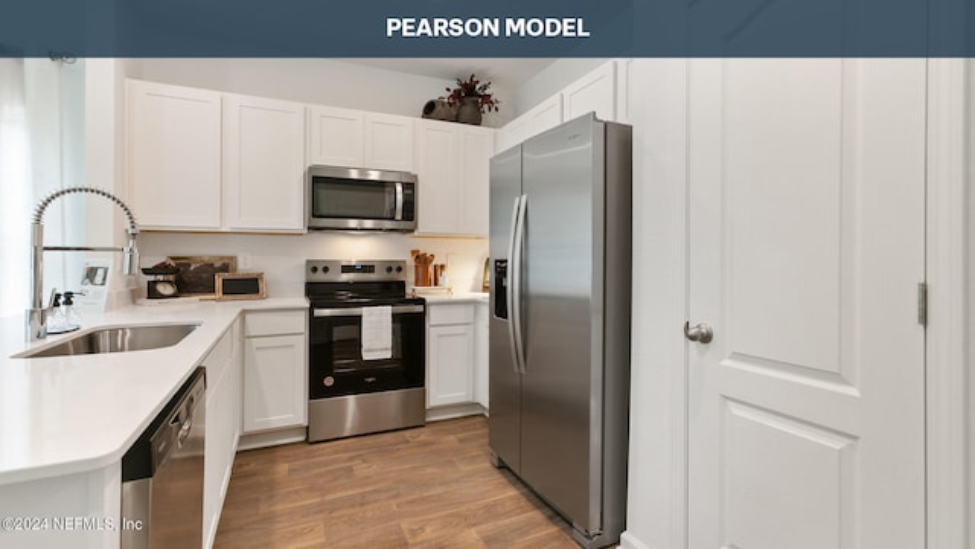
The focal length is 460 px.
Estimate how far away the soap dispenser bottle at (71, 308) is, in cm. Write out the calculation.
Edge pixels: (67, 290), (73, 330)
Actual size ≈ 15.7 cm
Apparent size = √((73 - 67)² + (330 - 290)²) = 40 px
Distance from the camera = focal length × actual size / apparent size = 460 × 15.7 / 40 = 180.6 cm
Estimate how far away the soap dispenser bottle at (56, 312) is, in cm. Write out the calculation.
Edge pixels: (61, 292), (51, 334)
Actual size ≈ 16.6 cm
Apparent size = √((61 - 51)² + (334 - 292)²) = 43 px
Distance from the camera = focal length × actual size / apparent size = 460 × 16.6 / 43 = 177.6 cm
